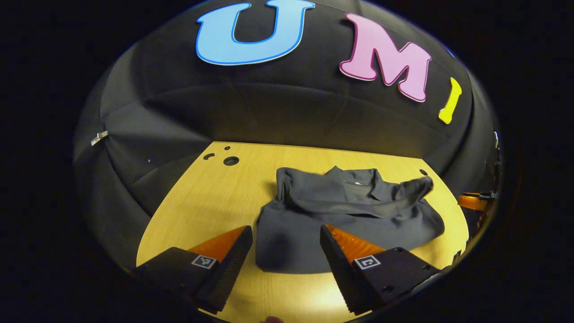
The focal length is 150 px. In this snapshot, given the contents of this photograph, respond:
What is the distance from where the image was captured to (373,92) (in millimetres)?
318

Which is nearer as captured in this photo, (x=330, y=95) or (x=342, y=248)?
(x=342, y=248)

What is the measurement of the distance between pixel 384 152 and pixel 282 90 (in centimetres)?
50.5

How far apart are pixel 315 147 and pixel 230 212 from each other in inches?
15.56

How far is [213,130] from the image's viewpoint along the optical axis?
1.586 feet

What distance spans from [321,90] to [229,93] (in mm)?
266

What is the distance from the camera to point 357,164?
0.470m

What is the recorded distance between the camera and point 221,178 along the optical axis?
1.251ft

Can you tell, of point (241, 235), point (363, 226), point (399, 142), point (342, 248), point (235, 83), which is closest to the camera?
point (342, 248)

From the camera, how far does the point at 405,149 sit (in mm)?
487

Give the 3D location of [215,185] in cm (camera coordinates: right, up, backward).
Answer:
(-19.2, -6.5, -35.5)

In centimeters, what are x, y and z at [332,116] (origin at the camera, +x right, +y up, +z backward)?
(14.7, 17.1, -41.6)

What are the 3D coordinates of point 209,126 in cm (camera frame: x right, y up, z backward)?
(-28.7, 16.2, -46.3)

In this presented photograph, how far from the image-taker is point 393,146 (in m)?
0.486

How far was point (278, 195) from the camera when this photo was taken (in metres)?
0.317

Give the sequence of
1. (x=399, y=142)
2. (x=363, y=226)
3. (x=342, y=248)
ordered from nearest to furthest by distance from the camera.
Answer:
(x=342, y=248) → (x=363, y=226) → (x=399, y=142)

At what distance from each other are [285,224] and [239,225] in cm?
9.7

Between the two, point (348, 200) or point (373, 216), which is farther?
point (348, 200)

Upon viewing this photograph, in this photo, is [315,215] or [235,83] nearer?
[315,215]

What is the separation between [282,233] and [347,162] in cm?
35.8

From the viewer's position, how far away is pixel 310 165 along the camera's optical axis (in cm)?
45.5

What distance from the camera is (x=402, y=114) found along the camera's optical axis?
355 millimetres

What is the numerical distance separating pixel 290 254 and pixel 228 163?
1.156 feet
